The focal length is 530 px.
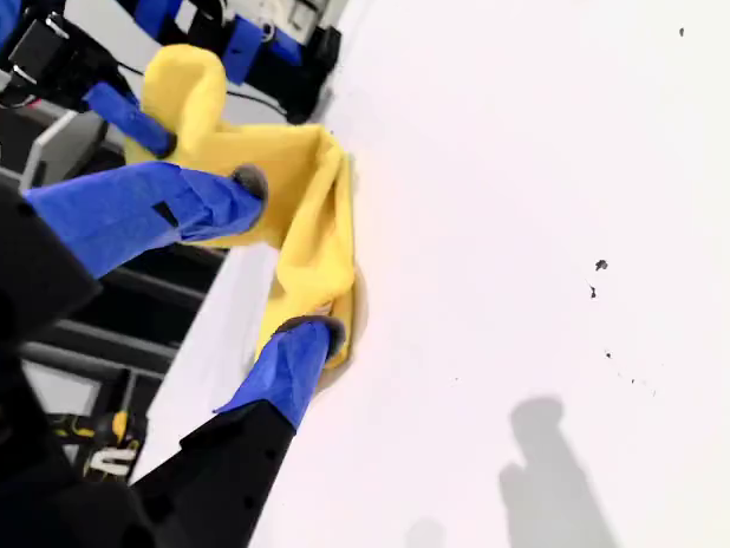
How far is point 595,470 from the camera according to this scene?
14.1cm

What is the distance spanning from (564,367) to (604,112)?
91 millimetres

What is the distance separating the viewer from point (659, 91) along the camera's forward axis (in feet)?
0.553

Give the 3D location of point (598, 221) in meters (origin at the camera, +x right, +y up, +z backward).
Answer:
(0.075, 0.017, -0.172)

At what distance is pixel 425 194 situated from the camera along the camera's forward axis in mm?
283

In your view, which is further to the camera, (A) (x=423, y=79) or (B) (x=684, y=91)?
(A) (x=423, y=79)

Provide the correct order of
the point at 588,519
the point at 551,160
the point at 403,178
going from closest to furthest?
the point at 588,519
the point at 551,160
the point at 403,178

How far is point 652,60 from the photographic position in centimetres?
17.6

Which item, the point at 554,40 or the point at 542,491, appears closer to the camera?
the point at 542,491

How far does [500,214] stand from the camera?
0.716 ft

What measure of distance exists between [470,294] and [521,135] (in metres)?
0.072

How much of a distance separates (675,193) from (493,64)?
148 mm

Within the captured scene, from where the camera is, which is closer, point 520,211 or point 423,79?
point 520,211

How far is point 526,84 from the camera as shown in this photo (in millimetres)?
236

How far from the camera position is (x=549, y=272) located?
0.597 ft

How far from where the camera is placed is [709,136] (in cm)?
14.8

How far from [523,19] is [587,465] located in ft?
0.689

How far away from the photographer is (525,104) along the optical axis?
23.1 cm

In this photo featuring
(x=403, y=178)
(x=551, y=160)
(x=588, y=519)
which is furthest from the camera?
(x=403, y=178)

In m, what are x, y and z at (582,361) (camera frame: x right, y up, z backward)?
(0.064, -0.026, -0.157)

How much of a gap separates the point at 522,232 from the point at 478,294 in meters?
0.030

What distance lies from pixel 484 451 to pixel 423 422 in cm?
3.8

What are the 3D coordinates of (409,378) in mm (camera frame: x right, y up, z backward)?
(19, -45, -232)
